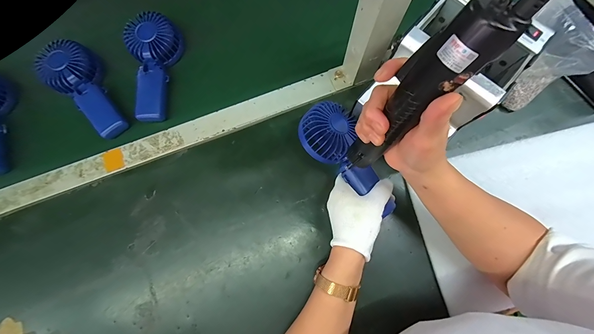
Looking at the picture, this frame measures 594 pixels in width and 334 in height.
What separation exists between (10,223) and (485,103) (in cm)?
66.5

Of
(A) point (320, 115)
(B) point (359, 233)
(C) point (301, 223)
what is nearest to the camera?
(B) point (359, 233)

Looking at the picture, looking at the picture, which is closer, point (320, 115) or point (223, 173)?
point (320, 115)

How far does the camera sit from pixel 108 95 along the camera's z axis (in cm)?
43.6

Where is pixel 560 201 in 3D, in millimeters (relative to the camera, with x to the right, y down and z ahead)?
(385, 50, 387)

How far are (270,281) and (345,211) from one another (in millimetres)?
158

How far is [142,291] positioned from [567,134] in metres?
0.68

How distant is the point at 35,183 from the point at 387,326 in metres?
0.57

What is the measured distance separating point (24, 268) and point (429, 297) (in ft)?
1.92

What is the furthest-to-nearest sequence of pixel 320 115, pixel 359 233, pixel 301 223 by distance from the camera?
pixel 301 223
pixel 320 115
pixel 359 233

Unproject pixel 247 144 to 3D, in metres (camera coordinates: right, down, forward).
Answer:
(-0.079, -0.037, 0.426)

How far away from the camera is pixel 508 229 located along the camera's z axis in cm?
30.0

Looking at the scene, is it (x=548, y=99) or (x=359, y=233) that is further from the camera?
(x=548, y=99)

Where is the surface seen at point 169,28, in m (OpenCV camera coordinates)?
(-0.209, -0.227, 0.436)

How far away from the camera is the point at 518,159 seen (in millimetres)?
401

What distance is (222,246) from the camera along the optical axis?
39.7 centimetres

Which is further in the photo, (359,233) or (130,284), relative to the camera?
(130,284)

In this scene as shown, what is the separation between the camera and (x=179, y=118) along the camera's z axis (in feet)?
1.49

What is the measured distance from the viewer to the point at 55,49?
0.43m

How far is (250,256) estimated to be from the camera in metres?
0.40

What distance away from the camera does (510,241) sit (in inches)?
11.66

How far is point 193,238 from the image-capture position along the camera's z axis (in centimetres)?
39.8

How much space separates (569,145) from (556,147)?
20mm
